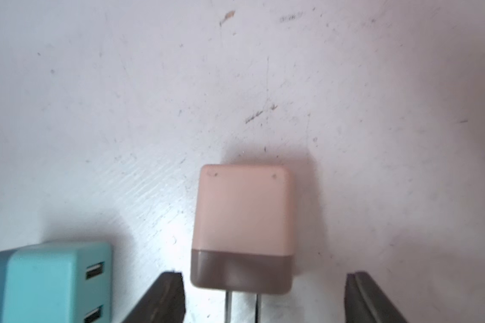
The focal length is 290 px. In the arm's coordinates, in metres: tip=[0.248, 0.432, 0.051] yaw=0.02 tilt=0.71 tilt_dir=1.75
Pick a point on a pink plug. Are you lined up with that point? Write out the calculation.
Pink plug: at (244, 216)
Spot straight below the gripper: (277, 280)
Error right in the picture: about -0.014 m
Error up in the picture: about 0.021 m
Picture right, in the arm's axes = (cos(yaw), sin(yaw)) = (cos(0.02), sin(0.02)) = (1.000, 0.020)
Picture up, in the arm's axes = (-sin(yaw), cos(yaw)) = (-0.020, 1.000)
Move = error right * picture right + error up * picture up = -0.014 * (1.000, 0.020) + 0.021 * (-0.020, 1.000) = (-0.014, 0.021) m
Goal = tip + move = (0.248, 0.432) + (-0.014, 0.021) = (0.234, 0.453) m
Length of the move = sqrt((-0.014)^2 + 0.021^2) = 0.025 m
Lined up (within 0.02 m)? 0.025 >= 0.02, so no
